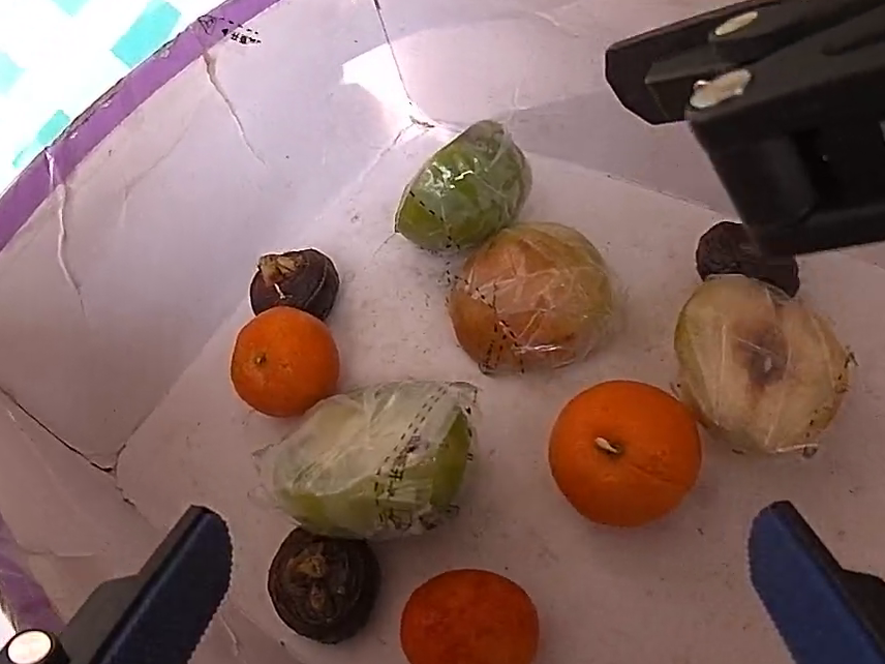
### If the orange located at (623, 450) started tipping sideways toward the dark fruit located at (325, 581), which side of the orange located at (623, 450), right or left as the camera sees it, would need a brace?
Left

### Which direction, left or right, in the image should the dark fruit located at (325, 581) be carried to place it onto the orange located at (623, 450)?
Right

